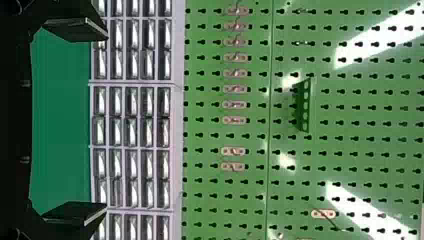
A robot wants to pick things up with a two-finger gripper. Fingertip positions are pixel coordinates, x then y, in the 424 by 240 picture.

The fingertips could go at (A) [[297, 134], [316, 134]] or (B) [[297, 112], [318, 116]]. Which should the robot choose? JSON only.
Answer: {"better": "B", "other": "off_balance"}

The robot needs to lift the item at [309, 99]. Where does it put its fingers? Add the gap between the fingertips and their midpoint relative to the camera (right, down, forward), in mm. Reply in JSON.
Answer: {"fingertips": [[297, 99], [318, 101]], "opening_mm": 62, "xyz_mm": [283, -64, 640]}

